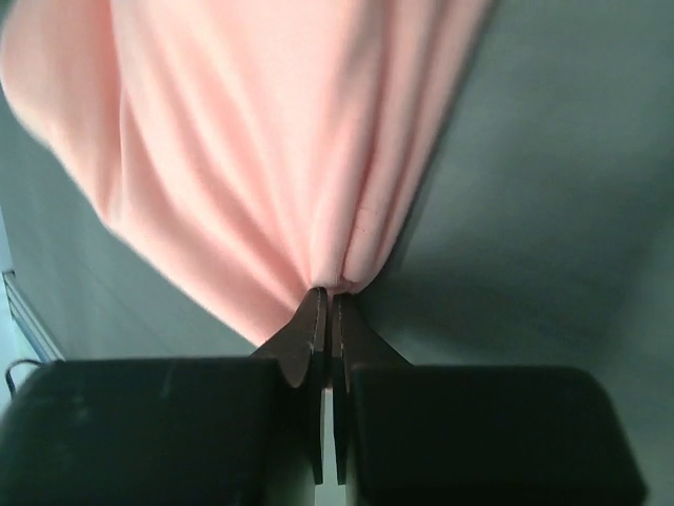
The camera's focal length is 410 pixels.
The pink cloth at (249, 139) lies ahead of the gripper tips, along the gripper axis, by five centimetres.
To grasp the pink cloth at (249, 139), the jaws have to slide left.
